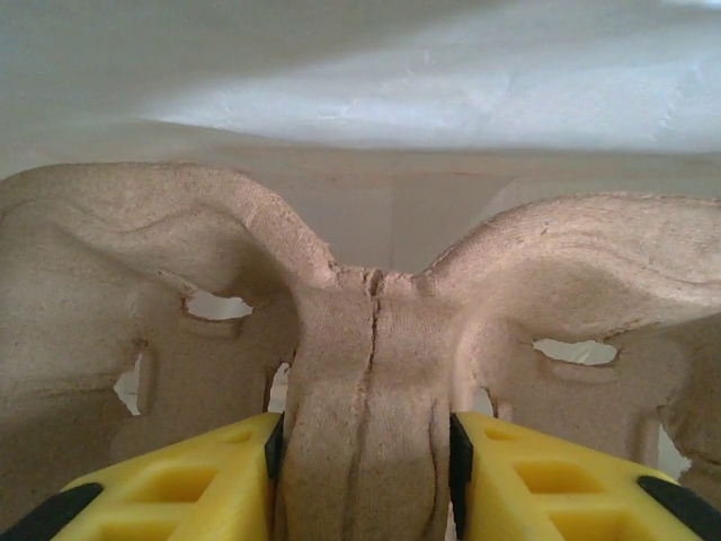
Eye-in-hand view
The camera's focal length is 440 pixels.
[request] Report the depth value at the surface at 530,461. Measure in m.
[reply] 0.069 meters.
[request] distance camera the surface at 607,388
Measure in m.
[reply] 0.106 meters.
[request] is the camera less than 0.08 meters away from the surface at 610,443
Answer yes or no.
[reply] No.
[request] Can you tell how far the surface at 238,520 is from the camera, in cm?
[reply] 6.1 centimeters.
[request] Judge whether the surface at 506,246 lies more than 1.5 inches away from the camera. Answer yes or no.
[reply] Yes.
